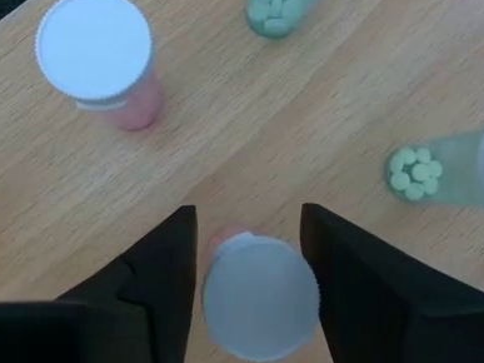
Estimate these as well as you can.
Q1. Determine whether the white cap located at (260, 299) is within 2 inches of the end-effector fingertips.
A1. Yes

